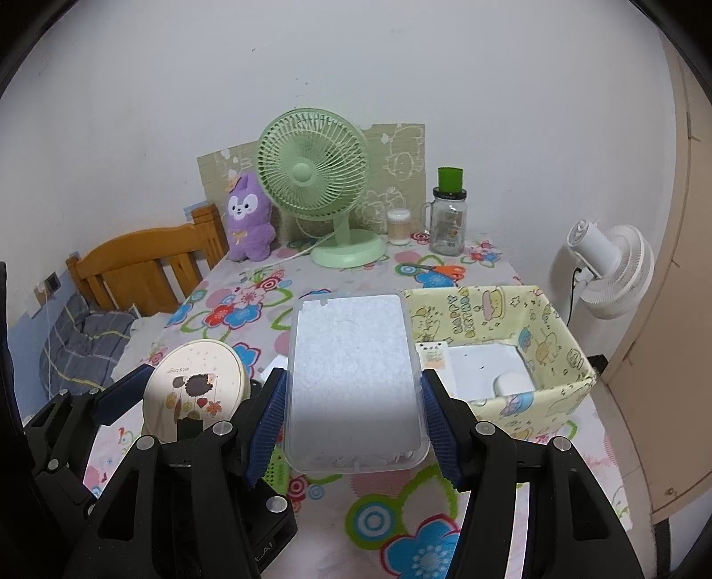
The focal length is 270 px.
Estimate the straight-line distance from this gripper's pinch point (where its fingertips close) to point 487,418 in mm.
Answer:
124

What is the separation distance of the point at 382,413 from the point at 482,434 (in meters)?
0.041

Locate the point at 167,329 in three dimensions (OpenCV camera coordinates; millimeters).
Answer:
(-368, 48, 448)

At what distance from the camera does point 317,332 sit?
0.123 metres

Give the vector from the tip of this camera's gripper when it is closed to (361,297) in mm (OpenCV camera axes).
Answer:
(3, -40, 4)

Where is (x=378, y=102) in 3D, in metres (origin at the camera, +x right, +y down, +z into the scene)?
(0.056, -0.463, 0.502)

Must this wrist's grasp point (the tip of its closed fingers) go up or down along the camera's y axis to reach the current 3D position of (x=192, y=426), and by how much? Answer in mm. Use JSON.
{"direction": "down", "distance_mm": 26}

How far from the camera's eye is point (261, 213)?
1.958 feet

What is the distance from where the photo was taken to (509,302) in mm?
294

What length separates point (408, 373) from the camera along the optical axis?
0.356ft

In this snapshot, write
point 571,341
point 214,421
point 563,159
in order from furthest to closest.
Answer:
point 563,159 → point 571,341 → point 214,421

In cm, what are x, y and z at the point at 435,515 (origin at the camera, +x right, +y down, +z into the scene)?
(7.4, 19.1, 18.7)

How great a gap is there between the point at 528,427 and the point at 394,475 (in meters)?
0.136

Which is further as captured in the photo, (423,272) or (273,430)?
(423,272)

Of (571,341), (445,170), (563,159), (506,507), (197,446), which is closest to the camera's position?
(506,507)

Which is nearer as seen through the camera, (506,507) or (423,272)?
(506,507)

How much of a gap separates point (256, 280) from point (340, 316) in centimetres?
47.7

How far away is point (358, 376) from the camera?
0.109 meters

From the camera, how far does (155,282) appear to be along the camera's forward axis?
78.8 centimetres

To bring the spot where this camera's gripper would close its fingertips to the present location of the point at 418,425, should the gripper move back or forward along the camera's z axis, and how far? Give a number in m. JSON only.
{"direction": "back", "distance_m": 0.034}

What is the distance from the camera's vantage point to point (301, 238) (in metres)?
0.713

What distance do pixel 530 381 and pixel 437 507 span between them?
174 millimetres

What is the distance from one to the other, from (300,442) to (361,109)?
655 mm

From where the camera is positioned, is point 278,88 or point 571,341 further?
point 278,88

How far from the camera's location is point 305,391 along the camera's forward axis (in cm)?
10.7

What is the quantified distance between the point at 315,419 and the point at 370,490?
178 millimetres

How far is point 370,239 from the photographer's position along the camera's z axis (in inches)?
23.90
